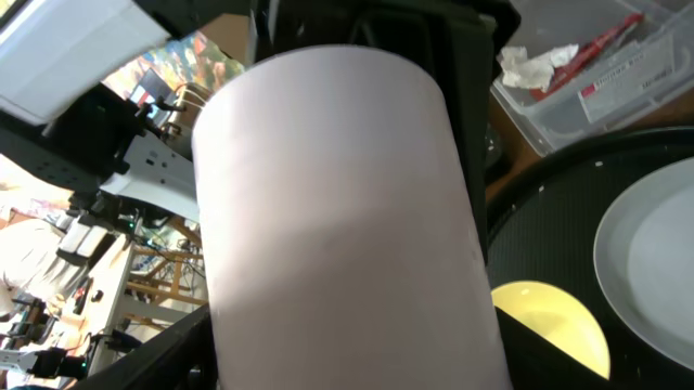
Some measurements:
please estimate depth for the spot at pixel <491, 223>
Use centimetres.
43.5 centimetres.
What's the depth of the spot at pixel <227, 189> in this frame? Use centimetres.
7.6 centimetres.
At what distance from the camera does the spot at pixel <640, 248> appear? Use centimetres.
32.3 centimetres.
The spot at pixel <640, 248> and the spot at pixel <491, 223>: distance? Use centimetres.
14.6 centimetres.
Please give distance of the spot at pixel <136, 231> from the spot at pixel <169, 300>. Use centimetres.
72.8 centimetres.
Is the spot at pixel <169, 300> or the spot at pixel <348, 180> the nearer one?
The spot at pixel <348, 180>.
From this vantage point, how far off is the spot at pixel <332, 232>? Use centimetres.
6.4 centimetres.
